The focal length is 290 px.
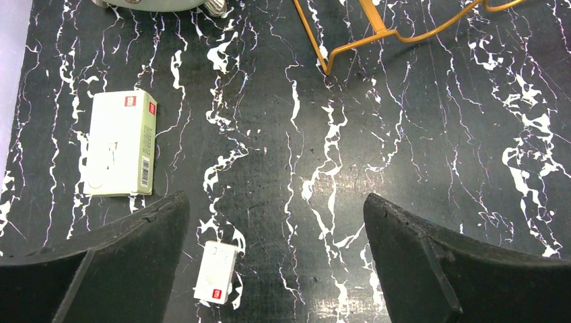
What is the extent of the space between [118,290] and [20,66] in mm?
438

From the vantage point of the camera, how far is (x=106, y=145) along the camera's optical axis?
0.298 meters

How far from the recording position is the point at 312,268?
0.959 feet

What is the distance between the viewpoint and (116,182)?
0.289 meters

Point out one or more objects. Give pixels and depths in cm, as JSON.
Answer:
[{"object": "small white packet", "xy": [216, 272], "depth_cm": 28.2}, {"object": "white box", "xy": [122, 151], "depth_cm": 29.6}]

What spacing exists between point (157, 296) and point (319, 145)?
0.783ft

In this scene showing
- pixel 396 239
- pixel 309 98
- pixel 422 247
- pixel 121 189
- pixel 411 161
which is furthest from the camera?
pixel 309 98

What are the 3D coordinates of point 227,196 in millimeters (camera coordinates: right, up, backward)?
(-56, -34, -315)

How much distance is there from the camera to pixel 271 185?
1.030ft

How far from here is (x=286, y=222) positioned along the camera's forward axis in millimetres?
304

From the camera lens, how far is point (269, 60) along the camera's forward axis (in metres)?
0.348

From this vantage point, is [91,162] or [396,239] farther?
[91,162]

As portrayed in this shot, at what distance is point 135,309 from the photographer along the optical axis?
0.094 meters

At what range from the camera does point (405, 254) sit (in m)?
0.100

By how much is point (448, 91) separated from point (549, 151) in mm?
119

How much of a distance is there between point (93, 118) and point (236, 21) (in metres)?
0.202

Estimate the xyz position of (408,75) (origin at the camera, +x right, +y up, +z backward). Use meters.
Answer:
(0.147, 0.103, -0.332)

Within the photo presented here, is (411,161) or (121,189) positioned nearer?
(121,189)
